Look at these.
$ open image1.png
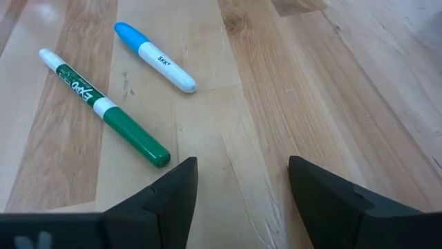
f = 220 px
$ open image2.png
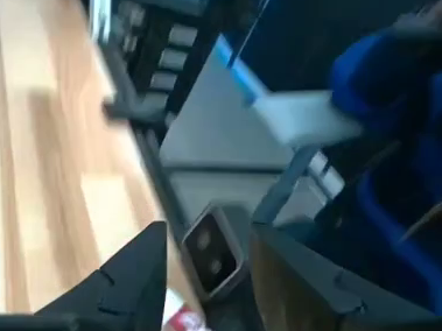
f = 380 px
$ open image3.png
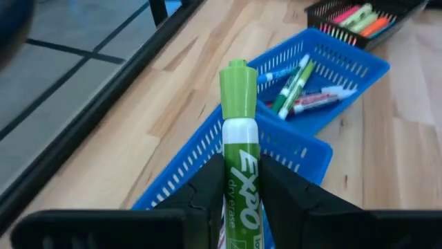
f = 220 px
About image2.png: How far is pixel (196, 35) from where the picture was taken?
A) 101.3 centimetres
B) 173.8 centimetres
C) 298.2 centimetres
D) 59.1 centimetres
D
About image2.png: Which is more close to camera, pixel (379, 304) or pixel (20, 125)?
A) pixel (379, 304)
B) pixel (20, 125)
A
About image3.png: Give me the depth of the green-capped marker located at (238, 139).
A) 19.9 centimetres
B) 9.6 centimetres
B
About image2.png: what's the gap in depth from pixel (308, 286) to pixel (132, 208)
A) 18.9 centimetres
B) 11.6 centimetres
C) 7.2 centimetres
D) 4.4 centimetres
A
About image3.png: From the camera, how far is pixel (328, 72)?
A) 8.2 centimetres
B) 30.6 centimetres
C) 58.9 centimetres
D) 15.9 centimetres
B
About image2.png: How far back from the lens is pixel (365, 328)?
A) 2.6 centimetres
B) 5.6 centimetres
B
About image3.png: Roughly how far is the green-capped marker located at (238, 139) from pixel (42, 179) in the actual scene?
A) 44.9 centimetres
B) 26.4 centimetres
B
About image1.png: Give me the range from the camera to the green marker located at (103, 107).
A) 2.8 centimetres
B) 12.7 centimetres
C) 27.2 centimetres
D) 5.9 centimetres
B
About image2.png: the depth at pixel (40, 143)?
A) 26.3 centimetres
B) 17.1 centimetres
A
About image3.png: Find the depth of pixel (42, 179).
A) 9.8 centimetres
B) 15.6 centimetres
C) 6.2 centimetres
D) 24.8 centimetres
D
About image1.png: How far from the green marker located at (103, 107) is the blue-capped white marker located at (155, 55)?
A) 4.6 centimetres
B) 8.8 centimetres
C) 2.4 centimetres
A
